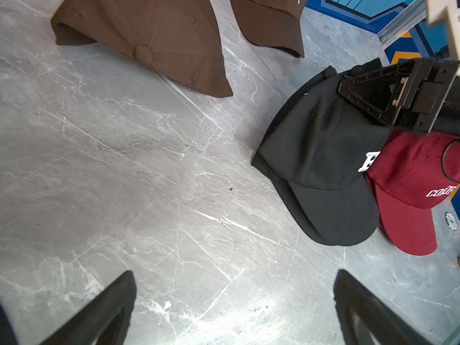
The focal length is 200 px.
need to line the fingers up with the brown cap at (157, 24), which way, left or right?
Left.
Would a 9.9 centimeters advance of the TCP along its approach vector fall short of the brown cap at (157, 24)?
Yes.
What vertical correction in the tool frame aligns the tool tip with the brown cap at (157, 24)? Roughly is fine.
Up 11 centimeters.
